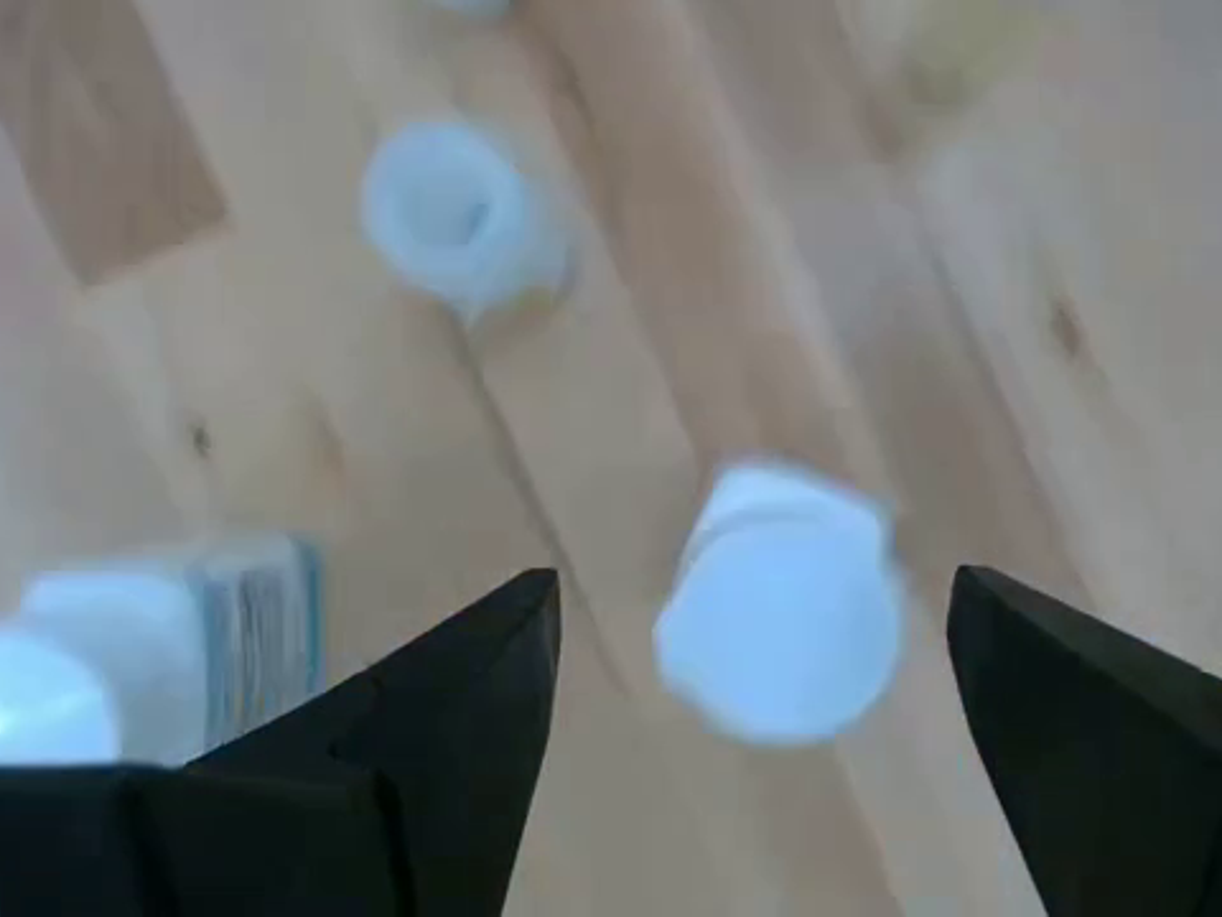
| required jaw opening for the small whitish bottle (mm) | 40 |
